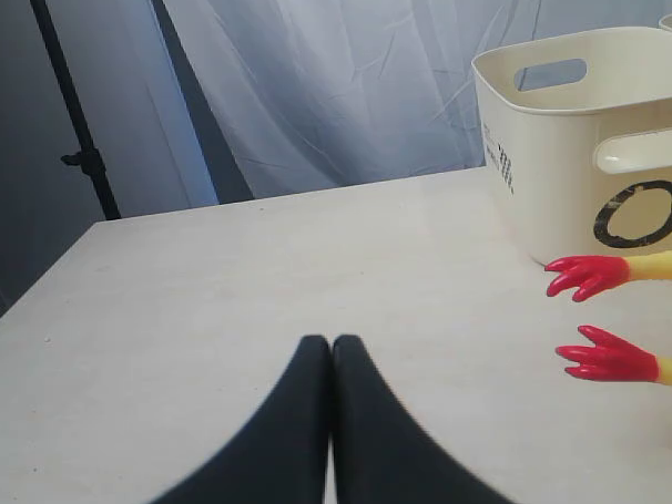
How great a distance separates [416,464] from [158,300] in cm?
52.5

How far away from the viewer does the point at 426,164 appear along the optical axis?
86.5cm

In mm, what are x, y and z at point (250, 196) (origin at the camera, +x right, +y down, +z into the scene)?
(-171, -110, 1075)

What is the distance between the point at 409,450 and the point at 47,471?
0.401 m

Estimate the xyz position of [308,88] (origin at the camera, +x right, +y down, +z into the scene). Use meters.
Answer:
(-0.043, -0.261, 0.857)

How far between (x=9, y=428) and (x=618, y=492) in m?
0.430

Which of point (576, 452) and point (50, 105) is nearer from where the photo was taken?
point (576, 452)

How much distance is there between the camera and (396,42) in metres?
0.774

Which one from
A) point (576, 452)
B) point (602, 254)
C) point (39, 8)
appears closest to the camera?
point (576, 452)

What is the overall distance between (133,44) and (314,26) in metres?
0.369

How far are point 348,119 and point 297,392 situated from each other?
813 mm

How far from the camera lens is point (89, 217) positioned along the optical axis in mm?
1037

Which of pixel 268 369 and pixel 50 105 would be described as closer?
pixel 268 369

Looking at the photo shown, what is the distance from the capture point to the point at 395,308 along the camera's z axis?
18.65 inches

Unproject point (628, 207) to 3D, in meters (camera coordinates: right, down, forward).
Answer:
(0.217, -0.033, 0.412)

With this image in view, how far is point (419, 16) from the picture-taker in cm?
74.8

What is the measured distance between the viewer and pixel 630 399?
0.353m

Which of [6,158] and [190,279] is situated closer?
[190,279]

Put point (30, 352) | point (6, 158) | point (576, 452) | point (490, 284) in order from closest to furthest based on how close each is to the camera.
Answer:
point (576, 452), point (490, 284), point (30, 352), point (6, 158)

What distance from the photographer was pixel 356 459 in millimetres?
74

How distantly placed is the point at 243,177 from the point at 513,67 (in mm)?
596

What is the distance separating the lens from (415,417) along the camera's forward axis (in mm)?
371

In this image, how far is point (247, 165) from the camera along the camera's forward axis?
3.293ft
